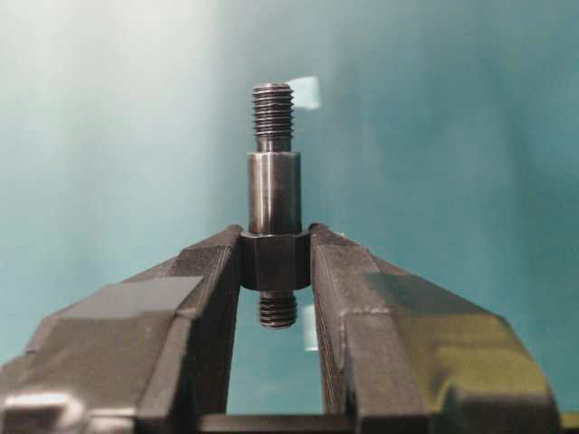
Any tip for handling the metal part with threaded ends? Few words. Grip the body, not the threads.
Depth reading at the spot at x=70, y=193, in inches? 9.0
farther from camera: the spot at x=283, y=14 than the shaft near x=274, y=194? Reply YES or NO. YES
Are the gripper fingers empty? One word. No
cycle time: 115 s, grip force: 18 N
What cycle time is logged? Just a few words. 115 s
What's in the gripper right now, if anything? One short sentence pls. It's holding a dark metal threaded part between its two fingers.
